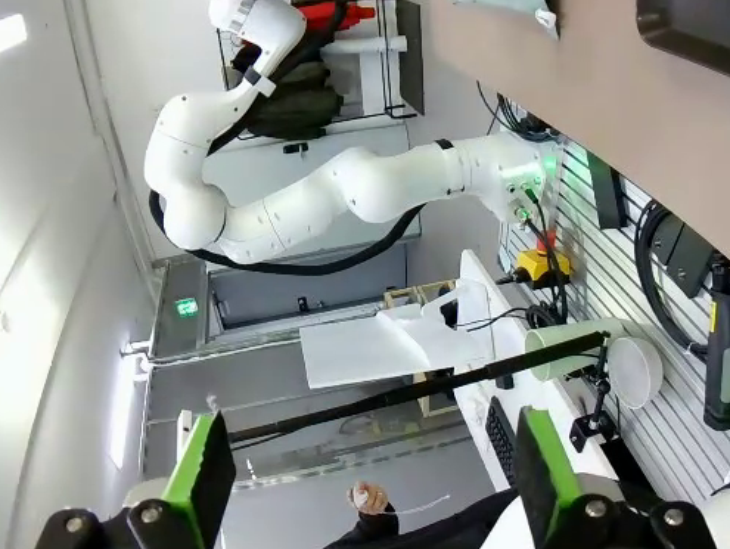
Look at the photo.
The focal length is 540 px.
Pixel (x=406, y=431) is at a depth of 10.1 feet.
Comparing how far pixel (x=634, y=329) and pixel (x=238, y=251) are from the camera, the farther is pixel (x=238, y=251).
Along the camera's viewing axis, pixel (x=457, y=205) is 12.3 feet out.
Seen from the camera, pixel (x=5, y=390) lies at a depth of 7.1 feet.
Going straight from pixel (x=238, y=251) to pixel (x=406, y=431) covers 7.8 feet.
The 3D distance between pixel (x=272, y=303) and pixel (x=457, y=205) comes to 7.5 feet.
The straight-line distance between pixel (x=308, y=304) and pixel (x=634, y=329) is 15.3 feet.
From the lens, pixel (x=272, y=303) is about 17.1 feet away.
